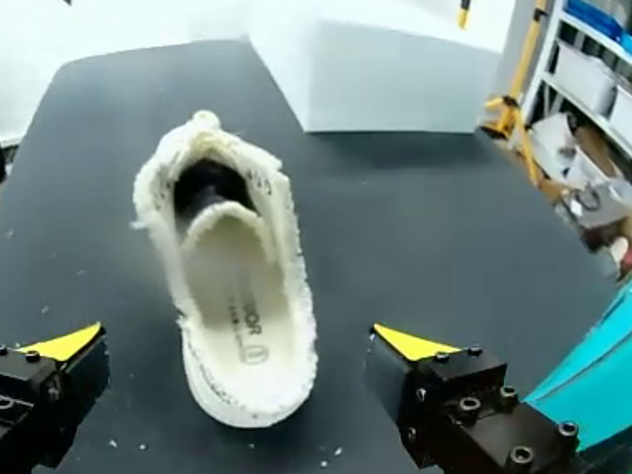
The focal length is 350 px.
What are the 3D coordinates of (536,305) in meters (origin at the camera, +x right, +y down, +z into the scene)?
(0.220, 0.069, 0.291)

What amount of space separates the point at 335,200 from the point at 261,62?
0.365 meters

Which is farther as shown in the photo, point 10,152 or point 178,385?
point 10,152

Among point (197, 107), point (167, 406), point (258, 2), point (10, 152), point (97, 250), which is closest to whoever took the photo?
point (167, 406)

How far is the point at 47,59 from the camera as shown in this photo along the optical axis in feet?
3.480

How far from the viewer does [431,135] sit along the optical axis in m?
0.472

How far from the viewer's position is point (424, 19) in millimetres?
441

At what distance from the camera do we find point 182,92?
45.0cm

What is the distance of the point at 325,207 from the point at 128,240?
0.179m

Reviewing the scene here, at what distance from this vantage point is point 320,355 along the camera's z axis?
0.230 metres

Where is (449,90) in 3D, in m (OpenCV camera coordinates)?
(0.195, -0.194, 0.434)

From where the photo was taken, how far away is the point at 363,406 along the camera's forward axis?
210 millimetres

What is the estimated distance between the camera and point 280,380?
6.79 inches

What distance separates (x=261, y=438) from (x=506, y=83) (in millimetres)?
2458

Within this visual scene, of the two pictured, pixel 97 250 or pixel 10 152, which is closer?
pixel 97 250

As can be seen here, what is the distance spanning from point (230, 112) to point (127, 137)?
13.7 cm

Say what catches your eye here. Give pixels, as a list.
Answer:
- pale insole [243, 300]

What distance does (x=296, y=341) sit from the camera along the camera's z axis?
18.6 cm
